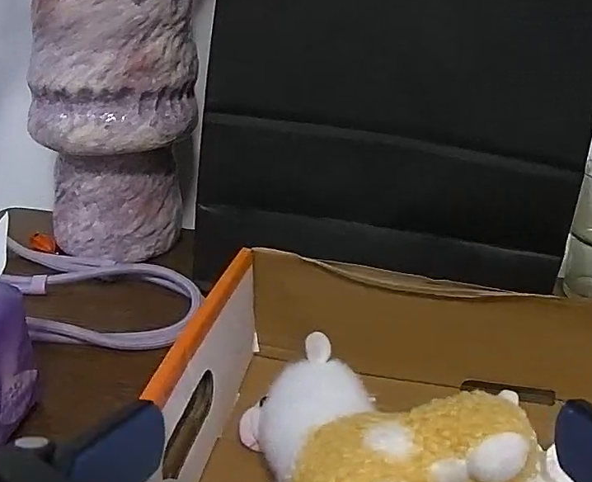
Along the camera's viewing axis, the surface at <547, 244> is 39 centimeters out.
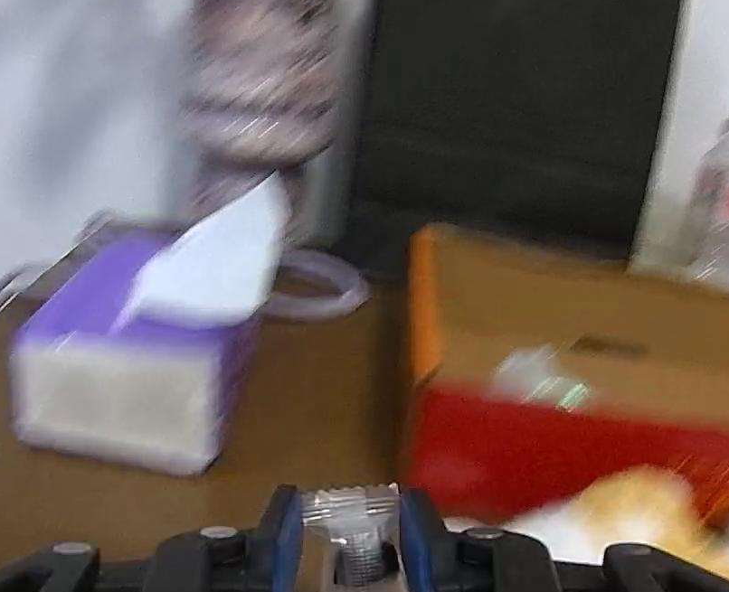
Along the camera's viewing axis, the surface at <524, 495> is 29 centimeters out.
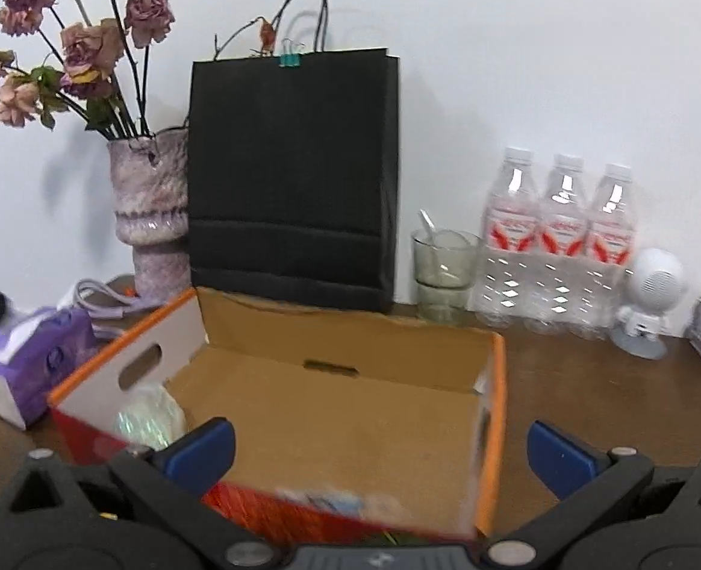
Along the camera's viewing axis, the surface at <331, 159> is 47 centimeters out.
